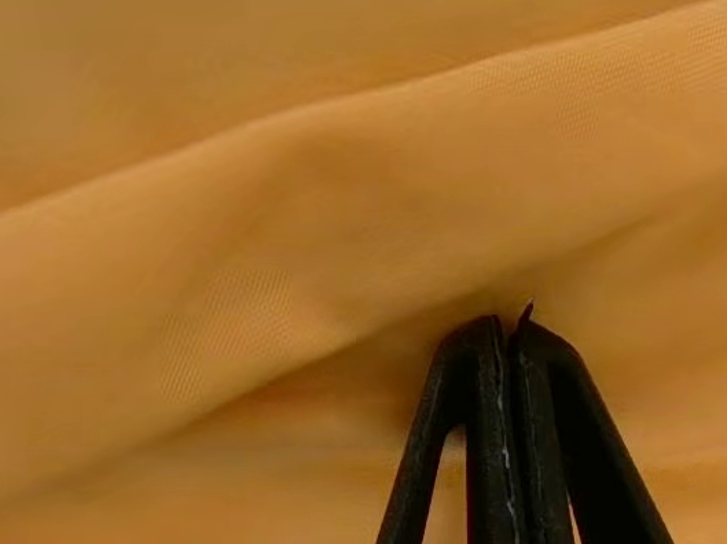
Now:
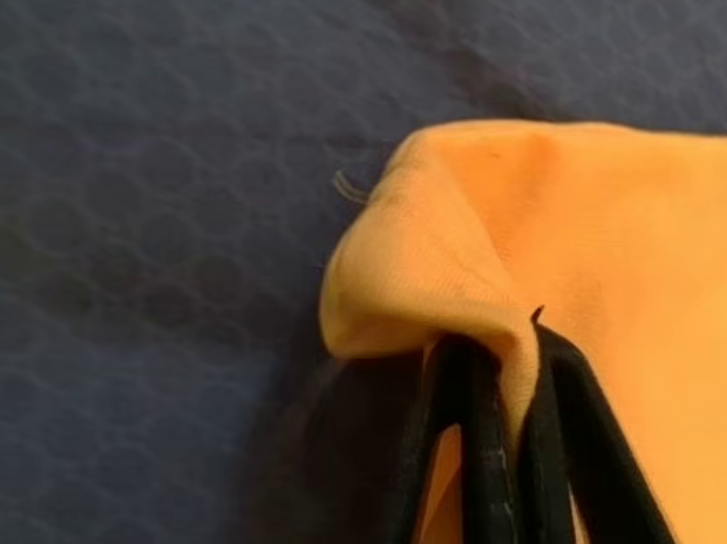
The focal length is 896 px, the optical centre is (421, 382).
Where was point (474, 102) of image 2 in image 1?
out of view
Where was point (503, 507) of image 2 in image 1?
on the gripper
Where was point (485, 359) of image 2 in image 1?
on the gripper
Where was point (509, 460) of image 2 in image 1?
on the gripper
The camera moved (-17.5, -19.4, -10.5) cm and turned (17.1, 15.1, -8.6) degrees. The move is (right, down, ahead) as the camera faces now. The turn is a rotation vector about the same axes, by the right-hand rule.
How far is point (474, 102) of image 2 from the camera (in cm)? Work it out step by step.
In image 1: out of view, so can't triangulate
Depth ≈ 13.4 cm
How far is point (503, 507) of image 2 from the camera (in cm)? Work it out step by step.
In image 1: it moves with the camera, so can't triangulate
Depth ≈ 9.4 cm
